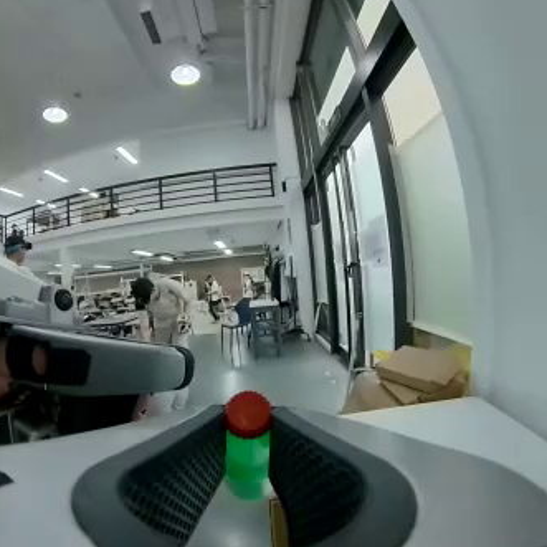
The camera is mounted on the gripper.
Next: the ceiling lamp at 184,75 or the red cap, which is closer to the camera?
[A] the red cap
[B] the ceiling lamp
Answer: [A]
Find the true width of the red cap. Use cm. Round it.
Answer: 2 cm
